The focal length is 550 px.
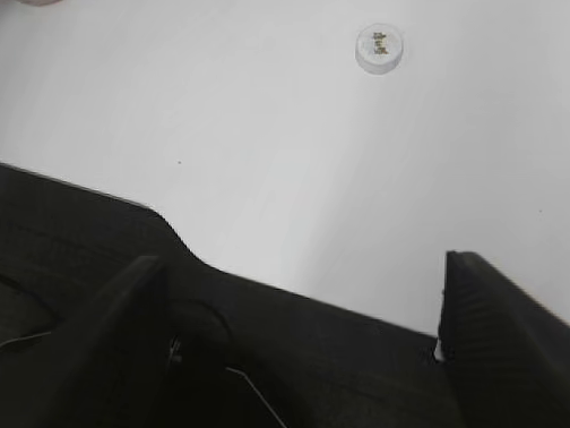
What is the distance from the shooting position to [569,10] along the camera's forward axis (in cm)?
34.1

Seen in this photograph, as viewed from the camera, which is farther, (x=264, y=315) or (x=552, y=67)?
(x=264, y=315)

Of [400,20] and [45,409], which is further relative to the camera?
[400,20]

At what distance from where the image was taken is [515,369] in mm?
85

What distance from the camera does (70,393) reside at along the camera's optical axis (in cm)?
7.6

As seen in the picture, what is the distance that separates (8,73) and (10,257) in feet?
2.895

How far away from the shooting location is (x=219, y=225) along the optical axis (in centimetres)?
33.9

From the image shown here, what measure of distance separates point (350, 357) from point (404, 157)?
773mm

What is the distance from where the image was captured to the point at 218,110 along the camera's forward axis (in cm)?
35.3

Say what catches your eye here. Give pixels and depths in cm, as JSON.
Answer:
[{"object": "small white cap", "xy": [378, 49], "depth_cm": 33.9}, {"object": "worktop", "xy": [288, 146], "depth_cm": 34.4}]

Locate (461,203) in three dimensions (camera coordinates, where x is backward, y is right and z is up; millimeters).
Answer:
(-325, 105, 6)

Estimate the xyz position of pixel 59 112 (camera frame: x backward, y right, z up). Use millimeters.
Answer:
(-365, -145, 66)

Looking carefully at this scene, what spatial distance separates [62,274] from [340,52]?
94.2 centimetres

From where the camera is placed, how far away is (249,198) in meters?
0.340

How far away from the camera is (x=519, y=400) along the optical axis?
83mm

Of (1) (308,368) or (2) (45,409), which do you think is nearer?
(2) (45,409)

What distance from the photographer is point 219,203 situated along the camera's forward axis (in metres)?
0.342

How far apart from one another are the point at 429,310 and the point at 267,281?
0.310 ft
